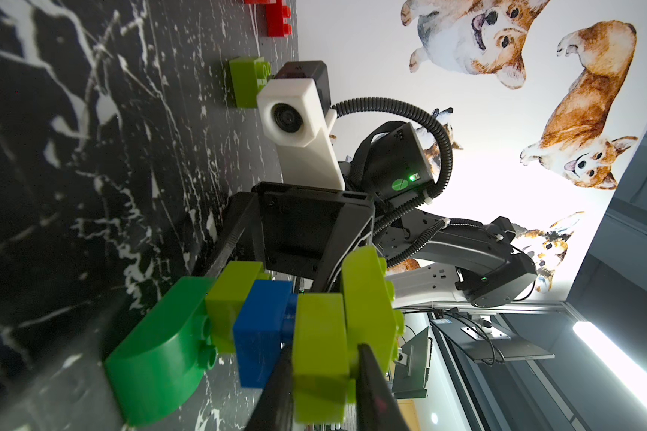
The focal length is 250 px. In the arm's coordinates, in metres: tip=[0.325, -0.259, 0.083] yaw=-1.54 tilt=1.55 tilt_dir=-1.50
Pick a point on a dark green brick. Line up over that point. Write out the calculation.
Dark green brick: pixel (155, 351)
Spot straight below the gripper: (324, 355)
Offset right in the image ≈ -0.005 m
Offset up in the image ≈ 0.007 m
Image right, in the arm's axes = (cos(yaw), sin(yaw)) = (cos(-1.54), sin(-1.54)) = (0.031, -1.000)
Image up, in the arm's axes = (-sin(yaw), cos(yaw)) = (1.000, 0.031)
Move = offset right × image right + offset up × image up = -0.005 × (0.031, -1.000) + 0.007 × (1.000, 0.031) = (0.007, 0.005) m
New position = tip + move = (0.325, -0.259) + (0.007, 0.005) = (0.332, -0.254) m
Length of the move = √(0.007² + 0.005²) = 0.009 m
Lined up already (within 0.02 m)? 0.009 < 0.02, so yes
